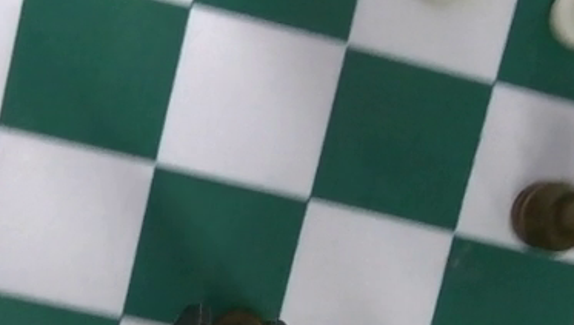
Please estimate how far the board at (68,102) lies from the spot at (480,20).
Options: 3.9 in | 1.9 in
3.9 in

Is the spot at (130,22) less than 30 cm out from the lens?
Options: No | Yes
Yes

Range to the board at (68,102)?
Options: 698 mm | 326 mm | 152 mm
152 mm

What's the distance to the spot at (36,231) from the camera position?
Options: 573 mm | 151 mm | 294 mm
151 mm

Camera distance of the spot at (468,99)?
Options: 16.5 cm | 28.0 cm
16.5 cm

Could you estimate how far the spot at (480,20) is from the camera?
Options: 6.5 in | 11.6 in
6.5 in

